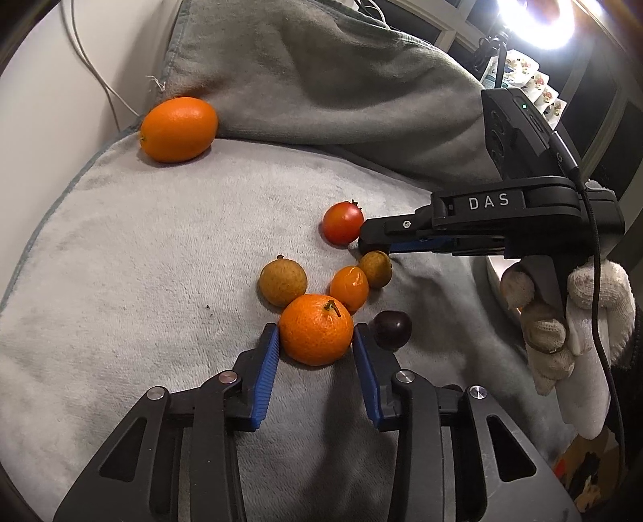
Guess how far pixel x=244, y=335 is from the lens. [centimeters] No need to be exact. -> ~12 cm
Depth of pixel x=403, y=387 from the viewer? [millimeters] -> ~71 mm
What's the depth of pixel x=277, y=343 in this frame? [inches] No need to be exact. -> ~4 in
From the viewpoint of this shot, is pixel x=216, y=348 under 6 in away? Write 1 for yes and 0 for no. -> 1
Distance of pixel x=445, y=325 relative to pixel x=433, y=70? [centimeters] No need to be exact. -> ~30 cm
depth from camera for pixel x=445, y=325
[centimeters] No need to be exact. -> ~17 cm
